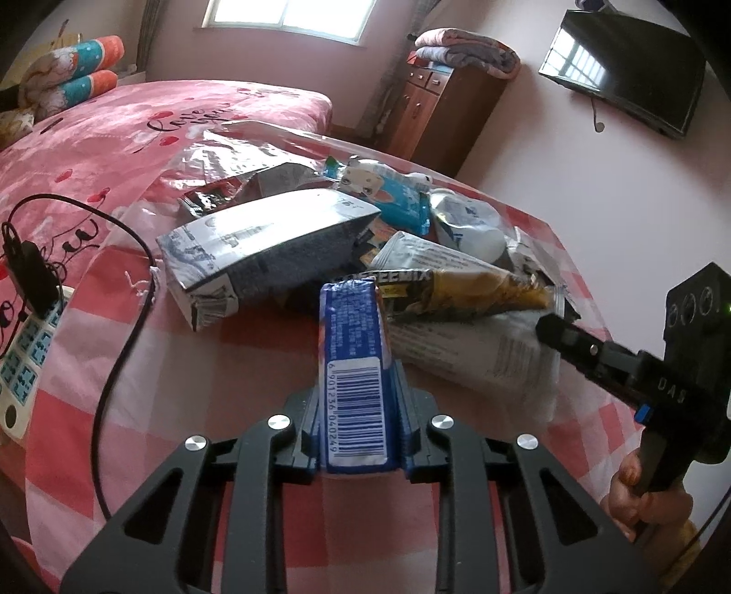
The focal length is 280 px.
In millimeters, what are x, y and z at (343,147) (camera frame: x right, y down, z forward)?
(-22, -193, 322)

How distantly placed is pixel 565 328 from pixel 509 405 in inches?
2.77

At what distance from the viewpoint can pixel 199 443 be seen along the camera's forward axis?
6.4cm

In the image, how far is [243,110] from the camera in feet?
2.140

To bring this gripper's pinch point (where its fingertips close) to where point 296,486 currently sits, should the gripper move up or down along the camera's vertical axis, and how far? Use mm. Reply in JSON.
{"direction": "down", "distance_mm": 49}

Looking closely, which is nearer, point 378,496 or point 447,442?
point 447,442

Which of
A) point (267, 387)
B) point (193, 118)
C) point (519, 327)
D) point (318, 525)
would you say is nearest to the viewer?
point (318, 525)

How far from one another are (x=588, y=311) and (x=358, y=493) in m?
0.398

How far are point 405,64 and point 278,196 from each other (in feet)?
7.559

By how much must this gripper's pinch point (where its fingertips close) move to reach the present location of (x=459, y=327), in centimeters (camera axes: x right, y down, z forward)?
(5.6, -1.9, 2.0)

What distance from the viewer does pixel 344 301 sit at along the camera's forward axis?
104 millimetres

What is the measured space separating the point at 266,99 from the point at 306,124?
0.327m

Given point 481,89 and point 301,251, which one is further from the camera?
point 481,89

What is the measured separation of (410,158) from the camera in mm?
1396

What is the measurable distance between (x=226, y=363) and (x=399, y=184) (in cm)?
21.5

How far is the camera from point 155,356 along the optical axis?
0.113 meters

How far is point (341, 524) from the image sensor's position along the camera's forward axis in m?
0.095

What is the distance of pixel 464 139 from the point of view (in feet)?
4.250

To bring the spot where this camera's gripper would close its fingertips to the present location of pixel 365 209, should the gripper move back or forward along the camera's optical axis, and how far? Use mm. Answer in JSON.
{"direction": "forward", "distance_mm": 41}

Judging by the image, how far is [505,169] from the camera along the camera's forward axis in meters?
1.062

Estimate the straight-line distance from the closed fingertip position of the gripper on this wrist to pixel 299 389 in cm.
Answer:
3.2

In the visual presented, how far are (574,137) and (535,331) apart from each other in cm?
104.1

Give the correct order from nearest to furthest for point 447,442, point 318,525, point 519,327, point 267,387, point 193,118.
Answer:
point 447,442, point 318,525, point 267,387, point 519,327, point 193,118

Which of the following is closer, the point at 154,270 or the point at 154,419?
the point at 154,419

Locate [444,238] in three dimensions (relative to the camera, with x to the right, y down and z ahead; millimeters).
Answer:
(72, -52, 231)

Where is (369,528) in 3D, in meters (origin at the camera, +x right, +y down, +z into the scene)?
(0.004, 0.106, 0.097)

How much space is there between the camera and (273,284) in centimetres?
12.8
